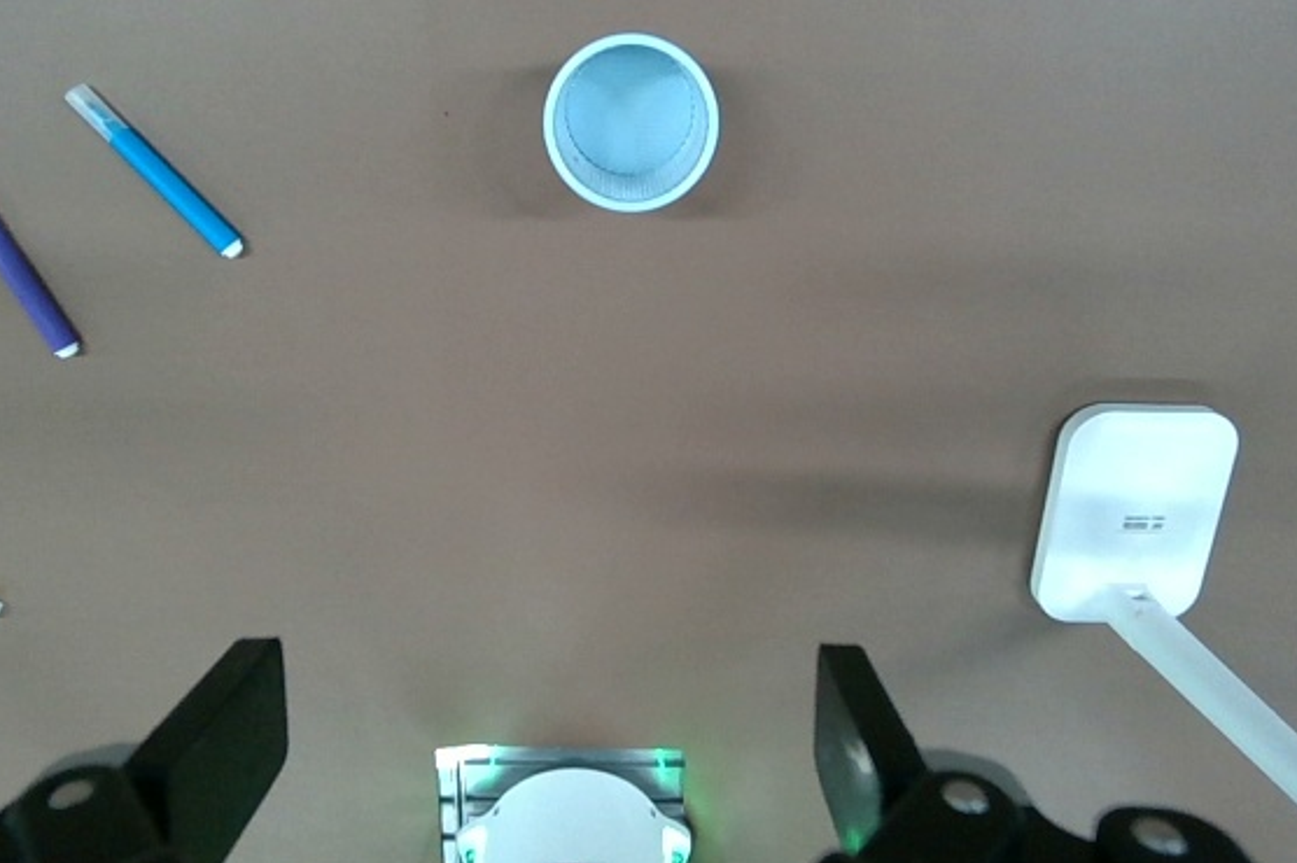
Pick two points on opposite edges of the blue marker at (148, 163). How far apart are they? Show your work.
Physical size ≈ 13.5 cm
Edge pixels: (74, 89), (237, 252)
Apparent size = √((237 - 74)² + (252 - 89)²) = 231 px
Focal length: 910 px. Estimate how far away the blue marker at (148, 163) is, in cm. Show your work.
Distance from the camera = focal length × physical size / apparent size = 910 × 13.5 / 231 = 53.2 cm
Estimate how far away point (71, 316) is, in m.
0.59
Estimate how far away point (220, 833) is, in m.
0.12
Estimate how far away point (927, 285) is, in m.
0.59
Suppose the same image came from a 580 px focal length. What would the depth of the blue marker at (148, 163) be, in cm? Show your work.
Distance from the camera = focal length × physical size / apparent size = 580 × 13.5 / 231 = 33.9 cm
